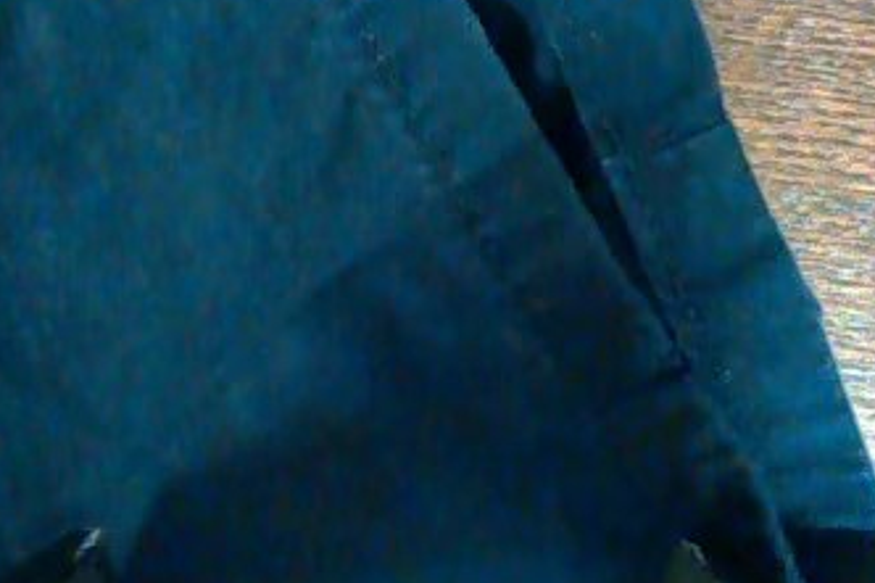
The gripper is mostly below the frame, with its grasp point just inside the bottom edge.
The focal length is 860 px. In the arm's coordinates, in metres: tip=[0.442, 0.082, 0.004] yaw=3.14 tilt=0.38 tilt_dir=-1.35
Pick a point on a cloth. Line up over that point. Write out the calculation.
Cloth: pixel (159, 199)
Spot straight below the gripper: (395, 536)
Error right in the image ≈ -0.030 m
Error up in the image ≈ 0.043 m
Image right, in the arm's axes = (cos(yaw), sin(yaw)) = (cos(3.14), sin(3.14)) = (-1.000, 0.002)
Image up, in the arm's axes = (-sin(yaw), cos(yaw)) = (-0.002, -1.000)
Move = error right × image right + error up × image up = -0.030 × (-1.000, 0.002) + 0.043 × (-0.002, -1.000) = (0.030, -0.043) m
Target = tip + move = (0.442, 0.082) + (0.030, -0.043) = (0.472, 0.039) m
Length of the move = √(0.030² + (-0.043)²) = 0.052 m
Already lined up (within 0.02 m)? 0.052 ≥ 0.02, so no
